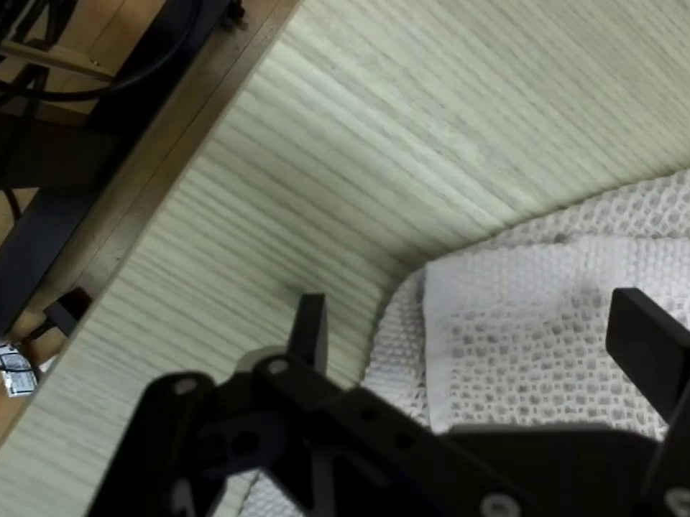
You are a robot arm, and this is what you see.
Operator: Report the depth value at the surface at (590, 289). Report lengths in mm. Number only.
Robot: 165
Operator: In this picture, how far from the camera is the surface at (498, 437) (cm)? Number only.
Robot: 9.1
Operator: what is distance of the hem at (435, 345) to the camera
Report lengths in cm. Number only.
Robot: 16.1
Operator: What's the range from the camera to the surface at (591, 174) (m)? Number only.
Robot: 0.174
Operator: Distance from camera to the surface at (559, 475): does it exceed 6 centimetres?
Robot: Yes.
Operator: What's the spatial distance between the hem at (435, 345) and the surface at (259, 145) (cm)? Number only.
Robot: 8.2
